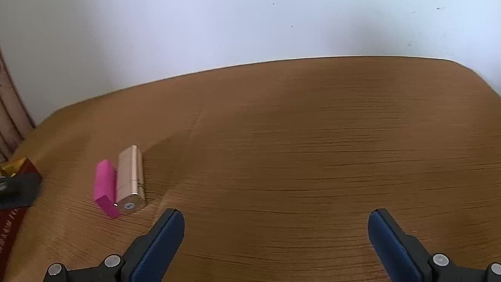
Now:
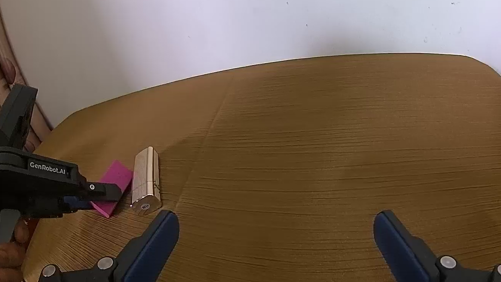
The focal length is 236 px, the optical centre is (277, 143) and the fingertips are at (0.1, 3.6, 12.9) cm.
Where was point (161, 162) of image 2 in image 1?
[145, 161]
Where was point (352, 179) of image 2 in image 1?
[334, 178]
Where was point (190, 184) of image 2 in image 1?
[174, 183]
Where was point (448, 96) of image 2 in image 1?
[434, 98]
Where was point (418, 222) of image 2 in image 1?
[400, 220]
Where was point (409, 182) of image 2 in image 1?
[395, 181]
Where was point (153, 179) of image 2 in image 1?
[137, 178]
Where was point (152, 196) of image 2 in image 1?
[136, 195]
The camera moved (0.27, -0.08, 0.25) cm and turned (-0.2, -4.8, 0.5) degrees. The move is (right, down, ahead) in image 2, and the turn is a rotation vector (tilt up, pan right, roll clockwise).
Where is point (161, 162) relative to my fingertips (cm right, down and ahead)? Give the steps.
In image 1: (145, 161)
Lens distortion: too large to triangulate
Depth ≈ 23.9 cm
Right of the camera ≈ -12.9 cm
Down from the camera ≈ 2.2 cm
Offset = (right, down, depth) - fingertips = (-12.9, 2.2, 23.9) - (0.1, 3.6, 12.9) = (-13.0, -1.4, 11.0) cm
Is that point where the fingertips would close? no
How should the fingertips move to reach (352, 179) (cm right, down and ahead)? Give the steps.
In image 1: (334, 178)
Lens distortion: small
Corrected for the turn = (334, 178) rotated by (0.2, 4.8, -0.5) degrees = (356, 177)
Parallax in x = 356 - 352 = 4 px, too small to triangulate
Depth ≈ 17.2 cm
Right of the camera ≈ 5.7 cm
Down from the camera ≈ 2.7 cm
Offset = (right, down, depth) - fingertips = (5.7, 2.7, 17.2) - (0.1, 3.6, 12.9) = (5.6, -0.9, 4.3) cm
Is that point where the fingertips would close? no
